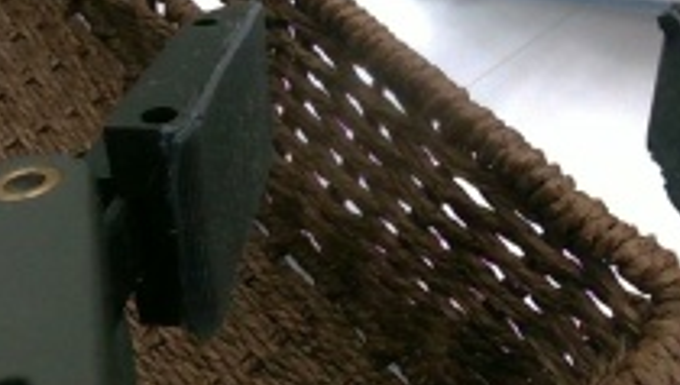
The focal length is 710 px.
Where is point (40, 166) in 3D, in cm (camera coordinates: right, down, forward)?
(-3.3, -0.3, 8.3)

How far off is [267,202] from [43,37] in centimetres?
12.9

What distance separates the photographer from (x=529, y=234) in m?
0.151

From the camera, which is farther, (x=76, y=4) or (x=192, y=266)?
(x=76, y=4)

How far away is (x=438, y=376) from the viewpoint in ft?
0.721

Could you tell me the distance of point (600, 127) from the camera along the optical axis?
1.000 feet

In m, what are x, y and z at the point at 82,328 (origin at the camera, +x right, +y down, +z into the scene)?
(-0.021, 0.011, 0.062)

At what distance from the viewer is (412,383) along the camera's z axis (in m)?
0.234

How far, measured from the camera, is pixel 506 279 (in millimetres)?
164

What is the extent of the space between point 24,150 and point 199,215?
0.703ft

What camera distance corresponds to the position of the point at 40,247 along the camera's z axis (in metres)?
0.071

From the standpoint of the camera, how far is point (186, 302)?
8.9 centimetres

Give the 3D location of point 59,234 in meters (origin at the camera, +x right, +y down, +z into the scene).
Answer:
(-0.027, 0.004, 0.072)

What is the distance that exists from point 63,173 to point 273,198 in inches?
6.59

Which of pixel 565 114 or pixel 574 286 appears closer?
pixel 574 286

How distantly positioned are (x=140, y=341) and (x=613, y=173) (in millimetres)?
195

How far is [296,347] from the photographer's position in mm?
238

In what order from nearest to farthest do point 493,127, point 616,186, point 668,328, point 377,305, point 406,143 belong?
point 668,328 → point 493,127 → point 406,143 → point 377,305 → point 616,186

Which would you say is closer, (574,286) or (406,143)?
(574,286)

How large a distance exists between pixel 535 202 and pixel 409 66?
0.140 feet

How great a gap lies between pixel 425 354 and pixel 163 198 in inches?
6.01

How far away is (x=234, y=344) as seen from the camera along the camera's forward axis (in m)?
0.237

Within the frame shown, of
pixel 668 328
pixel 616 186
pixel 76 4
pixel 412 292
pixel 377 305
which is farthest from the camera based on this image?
pixel 76 4
